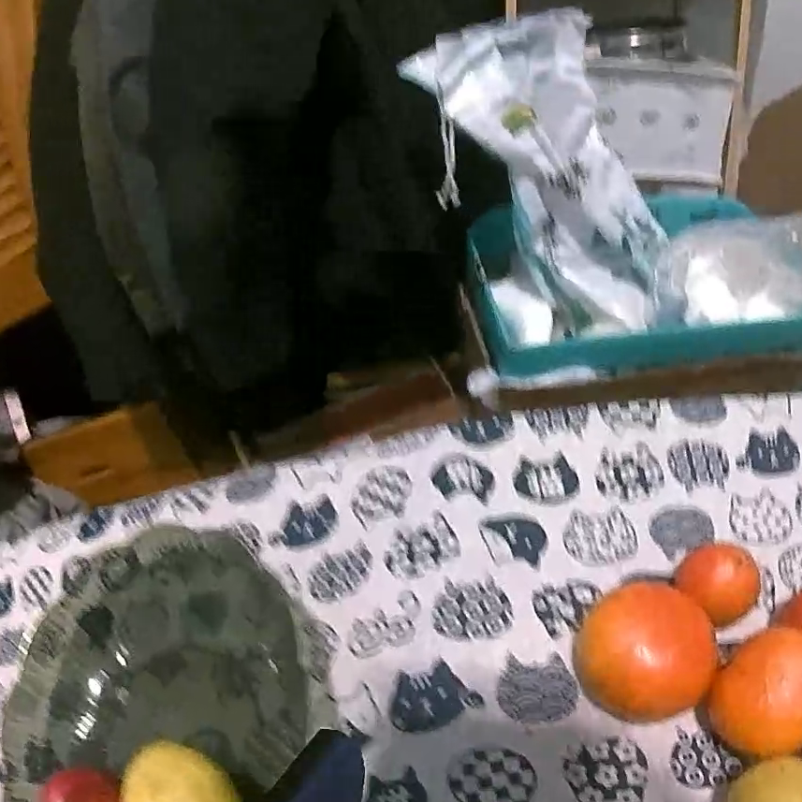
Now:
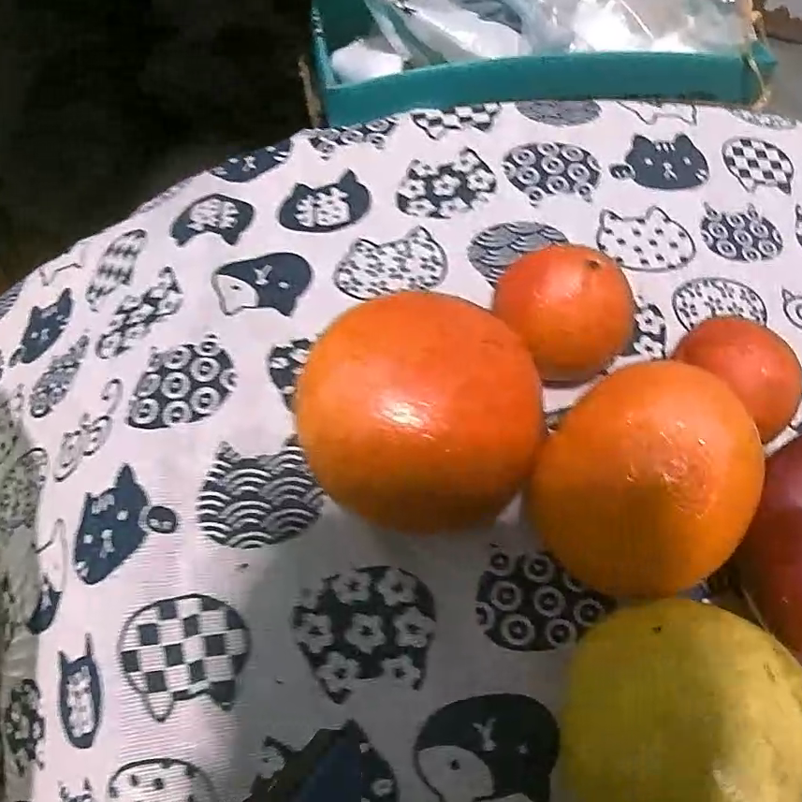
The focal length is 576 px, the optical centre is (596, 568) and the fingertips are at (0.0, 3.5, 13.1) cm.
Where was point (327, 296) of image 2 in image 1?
[560, 556]
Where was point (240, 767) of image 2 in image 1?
out of view
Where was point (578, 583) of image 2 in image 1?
[728, 749]
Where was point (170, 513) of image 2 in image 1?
[479, 696]
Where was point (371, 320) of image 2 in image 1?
[628, 604]
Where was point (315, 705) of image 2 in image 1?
out of view
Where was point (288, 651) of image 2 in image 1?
[560, 785]
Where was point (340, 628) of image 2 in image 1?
[591, 772]
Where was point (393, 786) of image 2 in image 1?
out of view
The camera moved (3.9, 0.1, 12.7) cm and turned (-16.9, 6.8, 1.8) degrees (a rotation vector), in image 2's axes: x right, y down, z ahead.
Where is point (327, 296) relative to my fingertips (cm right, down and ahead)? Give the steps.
In image 1: (560, 556)
Lens distortion: too large to triangulate
Depth by eye ≈ 17.6 cm
Right of the camera ≈ -9.8 cm
Down from the camera ≈ -9.9 cm
From the fingertips = (right, down, depth) - fingertips = (-9.8, -9.9, 17.6) - (0.0, 3.5, 13.1) = (-9.8, -13.4, 4.5) cm
If I closed now, would that point be between the fingertips? no
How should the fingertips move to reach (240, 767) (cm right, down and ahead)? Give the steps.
In image 1: out of view, so can't triangulate
Depth by eye ≈ 12.4 cm
Right of the camera ≈ -9.4 cm
Down from the camera ≈ 5.3 cm
From the fingertips = (right, down, depth) - fingertips = (-9.4, 5.3, 12.4) - (0.0, 3.5, 13.1) = (-9.4, 1.8, -0.7) cm
If I closed now, would that point be between the fingertips? no
